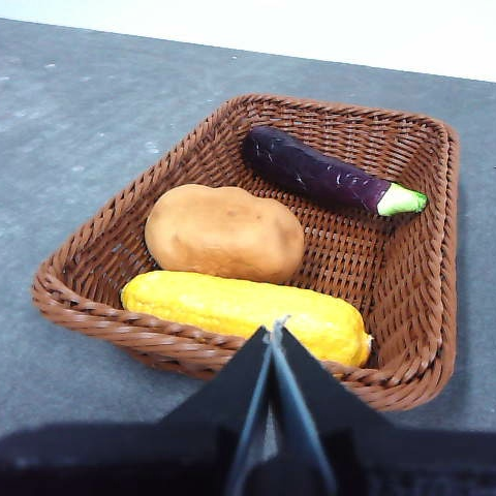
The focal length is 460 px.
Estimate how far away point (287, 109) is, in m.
0.405
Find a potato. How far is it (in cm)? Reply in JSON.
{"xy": [225, 233], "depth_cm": 24.5}
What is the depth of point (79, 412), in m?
0.228
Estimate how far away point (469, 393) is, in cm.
24.9
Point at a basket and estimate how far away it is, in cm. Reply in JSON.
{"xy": [422, 259], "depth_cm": 24.9}
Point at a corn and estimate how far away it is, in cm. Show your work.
Pixel: (244, 313)
Edge pixels: (133, 278), (371, 339)
Size in the image = sqrt((371 - 133)**2 + (339 - 278)**2) = 246 px
Physical size ~ 12.5 cm
Distance = focal length * physical size / size in the image = 460 * 12.5 / 246 = 23.4 cm
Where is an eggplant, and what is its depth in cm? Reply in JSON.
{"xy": [327, 172], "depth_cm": 33.5}
